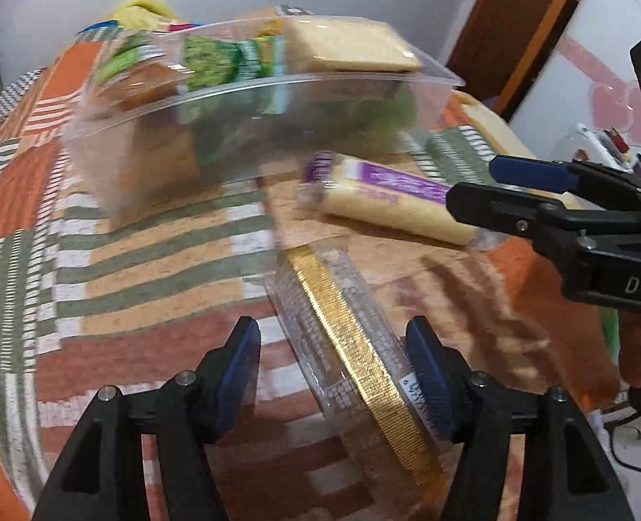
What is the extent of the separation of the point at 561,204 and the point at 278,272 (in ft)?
0.398

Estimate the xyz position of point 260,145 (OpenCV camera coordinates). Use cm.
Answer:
(-3.7, -6.9, 16.3)

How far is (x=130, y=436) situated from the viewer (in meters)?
0.058

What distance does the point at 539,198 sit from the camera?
3.39 inches

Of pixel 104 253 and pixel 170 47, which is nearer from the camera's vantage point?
pixel 170 47

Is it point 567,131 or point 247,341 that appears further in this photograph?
point 567,131

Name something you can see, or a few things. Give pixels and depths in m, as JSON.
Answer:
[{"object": "gold-striped packet", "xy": [356, 353], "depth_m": 0.099}]

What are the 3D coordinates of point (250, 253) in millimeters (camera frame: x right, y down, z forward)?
(-37, -3, 149)

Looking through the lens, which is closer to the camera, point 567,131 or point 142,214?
point 142,214

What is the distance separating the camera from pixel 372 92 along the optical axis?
0.152 m

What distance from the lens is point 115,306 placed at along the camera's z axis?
12.7cm

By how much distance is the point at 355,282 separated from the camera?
0.117 meters

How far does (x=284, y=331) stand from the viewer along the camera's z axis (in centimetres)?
12.9

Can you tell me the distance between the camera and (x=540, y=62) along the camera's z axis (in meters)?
0.712

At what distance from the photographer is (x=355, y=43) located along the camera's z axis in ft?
0.442

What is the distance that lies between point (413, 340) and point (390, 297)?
0.042 metres

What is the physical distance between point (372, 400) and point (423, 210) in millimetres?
106

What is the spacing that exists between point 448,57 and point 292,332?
2466mm
